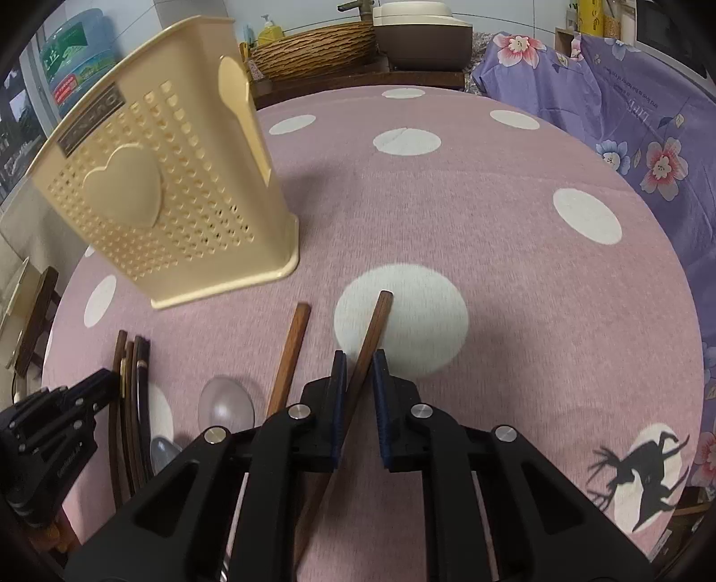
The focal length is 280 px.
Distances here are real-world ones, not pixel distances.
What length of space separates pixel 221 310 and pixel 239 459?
12.2 cm

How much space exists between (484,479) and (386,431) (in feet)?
0.11

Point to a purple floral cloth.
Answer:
(627, 103)

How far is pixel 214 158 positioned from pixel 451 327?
0.14m

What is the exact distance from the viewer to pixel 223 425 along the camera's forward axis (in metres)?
0.12

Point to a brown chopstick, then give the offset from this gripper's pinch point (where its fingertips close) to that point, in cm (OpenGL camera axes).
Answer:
(376,323), offset (0.8, 1.9, -1.1)

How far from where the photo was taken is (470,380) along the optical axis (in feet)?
0.39

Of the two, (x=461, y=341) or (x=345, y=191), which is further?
(x=345, y=191)

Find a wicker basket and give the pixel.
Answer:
[313, 49]

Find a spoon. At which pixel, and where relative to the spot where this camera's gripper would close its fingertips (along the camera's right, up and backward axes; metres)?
(225, 403), offset (-0.070, -0.023, 0.006)

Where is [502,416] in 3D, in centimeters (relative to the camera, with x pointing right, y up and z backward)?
(6.7, -5.9, -10.5)

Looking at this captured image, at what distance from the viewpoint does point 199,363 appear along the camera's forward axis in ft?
0.48

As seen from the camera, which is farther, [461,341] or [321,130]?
[321,130]

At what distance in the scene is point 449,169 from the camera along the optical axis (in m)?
0.21

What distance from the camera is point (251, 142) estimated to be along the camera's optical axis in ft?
0.41

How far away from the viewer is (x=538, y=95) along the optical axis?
0.40 meters

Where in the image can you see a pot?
(420, 27)

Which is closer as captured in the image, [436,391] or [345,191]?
[436,391]

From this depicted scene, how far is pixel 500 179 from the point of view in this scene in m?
0.20

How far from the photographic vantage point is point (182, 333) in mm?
161

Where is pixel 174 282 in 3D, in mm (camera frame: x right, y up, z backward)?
(-127, 5, -160)

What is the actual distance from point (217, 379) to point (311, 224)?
4.95 inches
